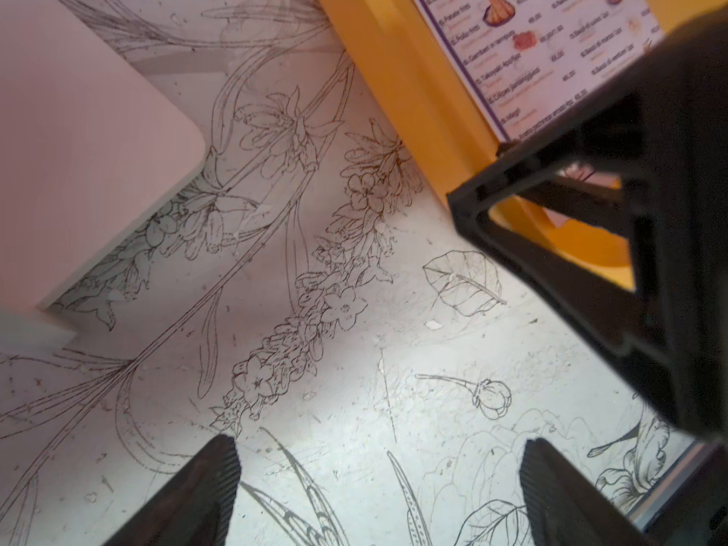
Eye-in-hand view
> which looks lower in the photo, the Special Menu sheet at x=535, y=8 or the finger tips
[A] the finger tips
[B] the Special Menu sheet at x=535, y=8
[A] the finger tips
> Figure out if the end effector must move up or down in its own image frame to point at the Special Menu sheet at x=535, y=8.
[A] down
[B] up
[B] up
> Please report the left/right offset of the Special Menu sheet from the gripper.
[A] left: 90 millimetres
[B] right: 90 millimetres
[B] right: 90 millimetres
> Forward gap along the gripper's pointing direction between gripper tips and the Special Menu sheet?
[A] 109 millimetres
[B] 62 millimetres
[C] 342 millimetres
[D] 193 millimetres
[D] 193 millimetres
